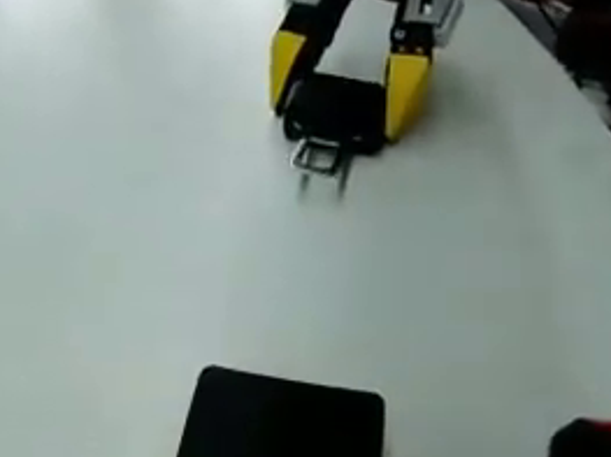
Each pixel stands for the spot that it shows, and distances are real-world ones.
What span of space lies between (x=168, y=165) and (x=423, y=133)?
5.90 inches

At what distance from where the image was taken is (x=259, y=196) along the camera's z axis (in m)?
0.227

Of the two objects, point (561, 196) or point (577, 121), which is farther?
point (577, 121)

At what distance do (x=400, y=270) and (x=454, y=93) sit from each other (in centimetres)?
19.6

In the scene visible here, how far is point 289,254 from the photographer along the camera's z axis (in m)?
0.201

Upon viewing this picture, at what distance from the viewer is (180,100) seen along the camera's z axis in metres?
0.295

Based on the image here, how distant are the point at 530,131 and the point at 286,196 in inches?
7.78

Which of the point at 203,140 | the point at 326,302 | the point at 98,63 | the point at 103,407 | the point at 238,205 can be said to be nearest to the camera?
the point at 103,407

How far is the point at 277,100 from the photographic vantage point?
0.271m

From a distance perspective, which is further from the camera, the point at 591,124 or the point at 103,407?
the point at 591,124

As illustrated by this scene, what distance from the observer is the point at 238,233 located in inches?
8.18

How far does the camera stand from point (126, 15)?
439 millimetres

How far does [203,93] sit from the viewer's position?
0.304m

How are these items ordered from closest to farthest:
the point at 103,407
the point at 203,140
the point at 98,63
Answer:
the point at 103,407, the point at 203,140, the point at 98,63

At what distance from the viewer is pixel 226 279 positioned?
0.187 metres

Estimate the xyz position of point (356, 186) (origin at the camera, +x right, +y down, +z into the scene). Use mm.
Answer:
(25, -21, 241)

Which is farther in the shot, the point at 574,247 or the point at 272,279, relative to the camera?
the point at 574,247

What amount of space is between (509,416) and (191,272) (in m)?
0.132

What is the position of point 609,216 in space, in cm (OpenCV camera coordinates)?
(18.3, -1.6, 25.6)

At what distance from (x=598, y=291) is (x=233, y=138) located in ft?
0.666

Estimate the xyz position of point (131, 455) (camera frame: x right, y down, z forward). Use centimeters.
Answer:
(-5.2, 6.8, 13.0)

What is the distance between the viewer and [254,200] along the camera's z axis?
0.737 feet

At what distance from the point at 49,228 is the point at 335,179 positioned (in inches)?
5.41
